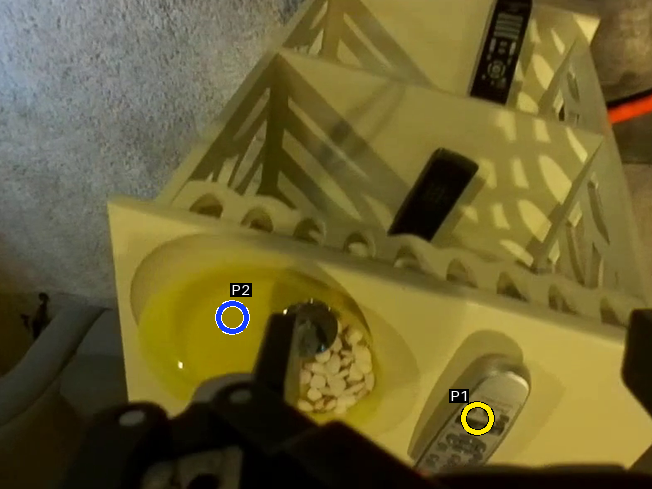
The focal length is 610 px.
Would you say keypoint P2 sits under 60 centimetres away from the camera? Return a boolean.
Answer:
true
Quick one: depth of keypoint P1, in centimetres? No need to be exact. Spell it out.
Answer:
forty-three centimetres
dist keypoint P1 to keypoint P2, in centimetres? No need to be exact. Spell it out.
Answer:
nineteen centimetres
